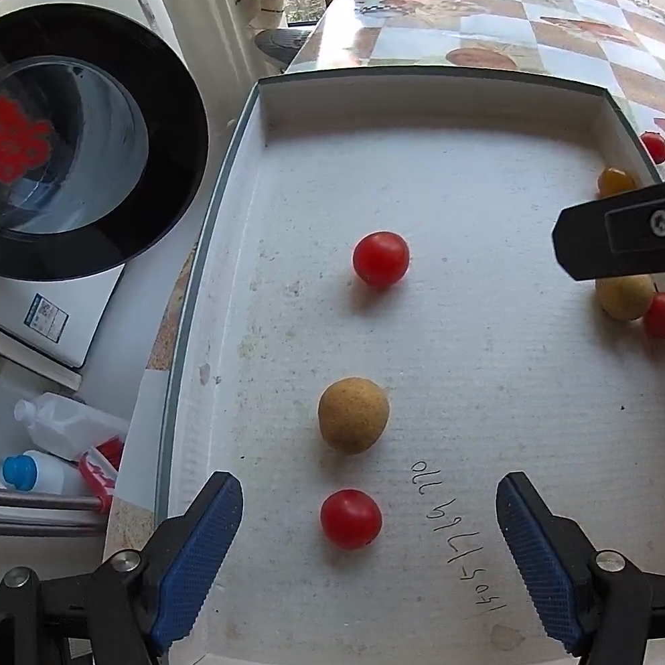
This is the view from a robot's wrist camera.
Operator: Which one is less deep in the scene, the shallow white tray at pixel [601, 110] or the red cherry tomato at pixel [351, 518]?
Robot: Pretty sure it's the red cherry tomato.
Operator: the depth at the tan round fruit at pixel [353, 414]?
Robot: It's roughly 13.2 cm from the lens.
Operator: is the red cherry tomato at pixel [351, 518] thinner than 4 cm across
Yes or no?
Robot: Yes.
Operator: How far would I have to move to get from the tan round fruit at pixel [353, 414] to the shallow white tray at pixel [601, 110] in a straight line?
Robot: They're about 23.0 cm apart.
